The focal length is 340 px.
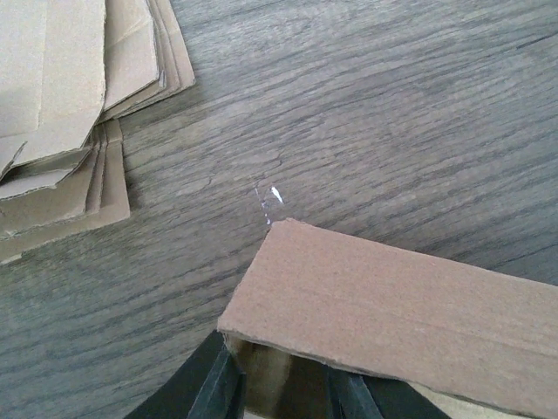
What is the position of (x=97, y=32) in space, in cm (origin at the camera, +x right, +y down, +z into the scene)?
(-11.4, -11.0, 20.8)

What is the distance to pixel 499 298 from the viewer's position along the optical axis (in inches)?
3.60

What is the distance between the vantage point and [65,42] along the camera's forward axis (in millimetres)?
215

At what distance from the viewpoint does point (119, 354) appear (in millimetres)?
186

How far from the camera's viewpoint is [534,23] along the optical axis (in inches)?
9.08

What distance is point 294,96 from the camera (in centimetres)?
22.5

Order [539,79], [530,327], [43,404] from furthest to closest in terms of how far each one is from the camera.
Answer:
[539,79] → [43,404] → [530,327]

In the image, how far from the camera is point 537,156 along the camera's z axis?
0.20 metres

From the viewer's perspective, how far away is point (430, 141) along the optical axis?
0.692 feet

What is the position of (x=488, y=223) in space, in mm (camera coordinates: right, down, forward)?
(119, 7, 195)

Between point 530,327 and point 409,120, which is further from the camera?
point 409,120

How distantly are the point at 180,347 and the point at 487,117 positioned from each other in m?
0.23

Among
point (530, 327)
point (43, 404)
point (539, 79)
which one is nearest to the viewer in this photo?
point (530, 327)

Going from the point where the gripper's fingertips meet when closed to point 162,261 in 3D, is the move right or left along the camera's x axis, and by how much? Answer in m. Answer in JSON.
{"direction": "left", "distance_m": 0.071}

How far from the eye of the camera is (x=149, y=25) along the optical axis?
215 mm

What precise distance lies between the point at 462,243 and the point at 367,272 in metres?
0.13

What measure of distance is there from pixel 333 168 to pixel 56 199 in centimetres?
15.3

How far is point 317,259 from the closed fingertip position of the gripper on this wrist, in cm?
2.3

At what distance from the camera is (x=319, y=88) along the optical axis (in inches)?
8.88

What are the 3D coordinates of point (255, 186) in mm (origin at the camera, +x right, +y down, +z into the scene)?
(-16, -16, 209)

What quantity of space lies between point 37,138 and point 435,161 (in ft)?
0.77

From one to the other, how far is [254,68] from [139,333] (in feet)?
0.59

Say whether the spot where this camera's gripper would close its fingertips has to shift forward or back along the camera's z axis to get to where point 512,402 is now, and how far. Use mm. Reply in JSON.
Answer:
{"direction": "back", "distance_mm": 26}

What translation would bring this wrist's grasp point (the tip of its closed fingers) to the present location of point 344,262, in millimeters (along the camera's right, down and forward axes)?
(17, -21, 1)

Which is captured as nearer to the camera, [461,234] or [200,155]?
[461,234]

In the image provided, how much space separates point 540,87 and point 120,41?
272mm

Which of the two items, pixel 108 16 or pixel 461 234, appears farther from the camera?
pixel 108 16
